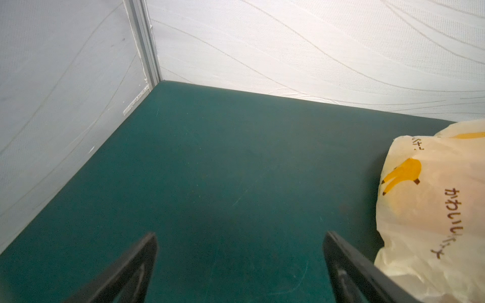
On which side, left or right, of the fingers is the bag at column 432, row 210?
It's right for the bag at column 432, row 210.

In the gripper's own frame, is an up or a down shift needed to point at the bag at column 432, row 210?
Shift down.

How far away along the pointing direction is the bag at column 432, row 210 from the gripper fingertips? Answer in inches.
2.5 inches from the fingertips.

